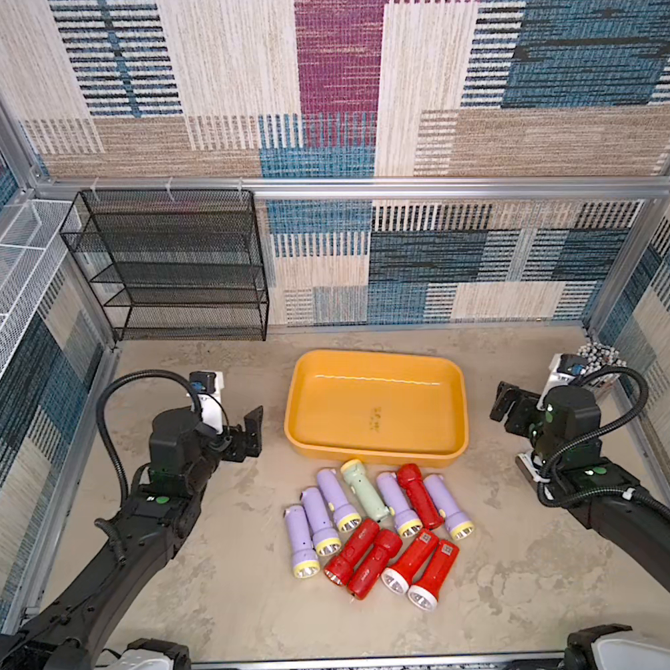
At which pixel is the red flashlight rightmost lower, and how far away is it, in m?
(423, 593), 0.798 m
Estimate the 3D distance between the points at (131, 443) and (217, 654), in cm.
45.1
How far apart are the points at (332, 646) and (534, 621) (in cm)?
32.7
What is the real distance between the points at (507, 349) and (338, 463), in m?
0.518
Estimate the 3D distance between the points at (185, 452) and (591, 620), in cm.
69.4
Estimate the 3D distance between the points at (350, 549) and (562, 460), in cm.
38.0
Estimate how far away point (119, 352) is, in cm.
121.6
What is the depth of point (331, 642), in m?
0.797
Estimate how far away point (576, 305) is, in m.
1.224
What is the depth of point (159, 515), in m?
0.598
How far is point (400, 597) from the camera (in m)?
0.827
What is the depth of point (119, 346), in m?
1.236
